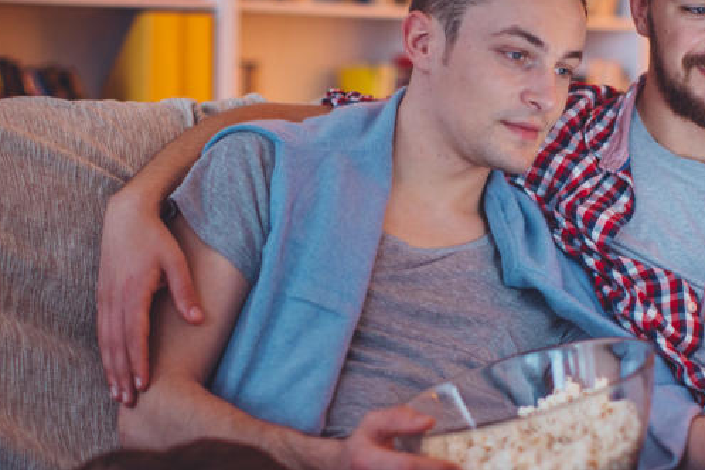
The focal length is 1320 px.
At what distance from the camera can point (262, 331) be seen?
1.52m

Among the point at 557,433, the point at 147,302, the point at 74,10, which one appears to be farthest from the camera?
the point at 74,10

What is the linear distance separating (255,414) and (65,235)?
33 cm

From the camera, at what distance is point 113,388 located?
1484 millimetres

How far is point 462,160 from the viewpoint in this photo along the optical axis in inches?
66.4

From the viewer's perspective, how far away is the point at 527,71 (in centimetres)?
164

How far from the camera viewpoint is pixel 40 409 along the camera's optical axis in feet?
5.04

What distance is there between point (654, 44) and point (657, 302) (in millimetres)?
420

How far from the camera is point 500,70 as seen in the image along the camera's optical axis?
1.64m

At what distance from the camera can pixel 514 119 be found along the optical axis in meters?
1.63

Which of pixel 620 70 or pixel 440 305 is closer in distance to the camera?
pixel 440 305

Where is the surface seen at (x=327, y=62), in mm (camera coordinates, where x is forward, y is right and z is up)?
(4109, -74, 528)

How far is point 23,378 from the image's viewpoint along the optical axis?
5.04 feet

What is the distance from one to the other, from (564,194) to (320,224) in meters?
0.38

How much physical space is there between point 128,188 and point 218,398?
30cm

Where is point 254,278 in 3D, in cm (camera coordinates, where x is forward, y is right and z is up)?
(154, -11, -5)

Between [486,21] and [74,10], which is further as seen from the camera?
[74,10]

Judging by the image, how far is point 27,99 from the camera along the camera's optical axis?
1.79 metres

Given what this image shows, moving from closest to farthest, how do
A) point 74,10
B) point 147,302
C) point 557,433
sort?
point 557,433 < point 147,302 < point 74,10

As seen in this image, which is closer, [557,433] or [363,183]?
[557,433]

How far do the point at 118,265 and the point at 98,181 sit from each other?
0.19 m

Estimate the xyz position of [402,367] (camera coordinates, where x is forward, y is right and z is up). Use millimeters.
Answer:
(1542, 59, -155)

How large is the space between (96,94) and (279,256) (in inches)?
92.9
